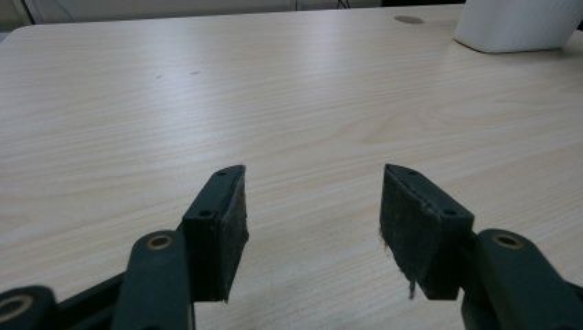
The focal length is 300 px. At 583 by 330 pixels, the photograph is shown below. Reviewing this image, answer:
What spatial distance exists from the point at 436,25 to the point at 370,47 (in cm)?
23.1

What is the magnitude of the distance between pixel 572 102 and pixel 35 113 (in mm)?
492

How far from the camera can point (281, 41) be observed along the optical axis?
36.8 cm

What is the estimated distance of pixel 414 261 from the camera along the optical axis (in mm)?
80

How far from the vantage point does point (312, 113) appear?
0.24 meters

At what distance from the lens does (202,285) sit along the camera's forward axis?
7.3cm

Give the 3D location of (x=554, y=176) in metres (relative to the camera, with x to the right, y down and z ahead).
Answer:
(0.184, 0.009, 0.205)

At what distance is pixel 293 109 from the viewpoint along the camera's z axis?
247 mm

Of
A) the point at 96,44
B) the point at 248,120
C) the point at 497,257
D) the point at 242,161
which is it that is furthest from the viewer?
the point at 96,44

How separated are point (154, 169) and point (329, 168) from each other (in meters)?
0.11

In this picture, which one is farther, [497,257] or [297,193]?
[297,193]

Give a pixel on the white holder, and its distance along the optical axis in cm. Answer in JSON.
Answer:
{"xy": [516, 24], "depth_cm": 34.0}

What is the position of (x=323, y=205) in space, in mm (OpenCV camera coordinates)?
(19, 23, 168)

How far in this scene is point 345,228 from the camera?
15.7 cm

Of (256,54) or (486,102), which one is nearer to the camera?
(486,102)

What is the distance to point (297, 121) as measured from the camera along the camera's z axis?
0.23 metres

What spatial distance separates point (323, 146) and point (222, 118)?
82mm

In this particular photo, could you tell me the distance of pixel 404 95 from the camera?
28.0 centimetres
